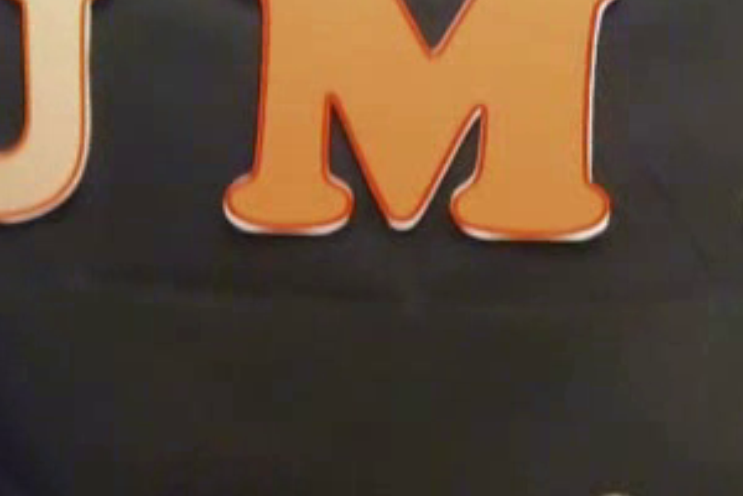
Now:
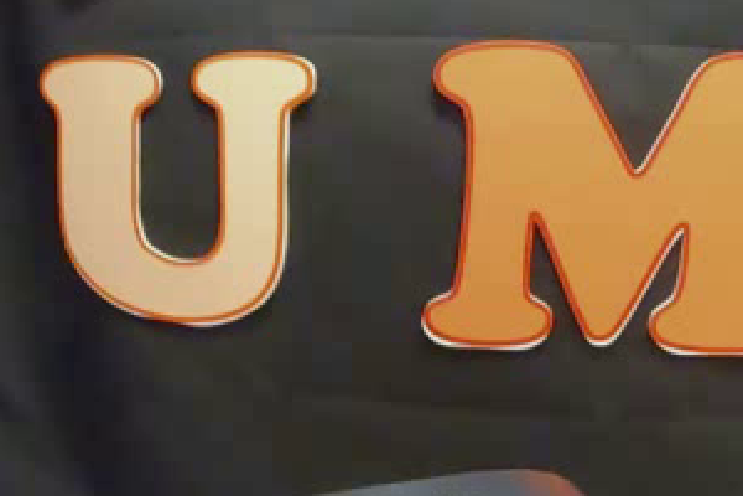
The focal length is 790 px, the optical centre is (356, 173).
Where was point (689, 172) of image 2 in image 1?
[486, 54]
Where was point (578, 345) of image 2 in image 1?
[379, 228]
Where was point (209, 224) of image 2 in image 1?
[15, 116]
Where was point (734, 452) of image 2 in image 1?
[544, 338]
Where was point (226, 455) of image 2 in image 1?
[45, 355]
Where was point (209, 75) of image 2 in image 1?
out of view
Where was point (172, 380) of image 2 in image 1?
out of view
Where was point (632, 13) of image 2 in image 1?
out of view
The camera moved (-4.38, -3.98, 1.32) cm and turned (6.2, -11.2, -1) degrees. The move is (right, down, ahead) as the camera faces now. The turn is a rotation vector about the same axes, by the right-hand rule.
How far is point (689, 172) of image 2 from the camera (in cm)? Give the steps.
Same point in image 1: (486, 54)
Lens distortion: too large to triangulate
Depth: about 64.8 cm
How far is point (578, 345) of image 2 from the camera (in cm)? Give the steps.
Same point in image 1: (379, 228)
Lens distortion: too large to triangulate
Depth: about 67.8 cm
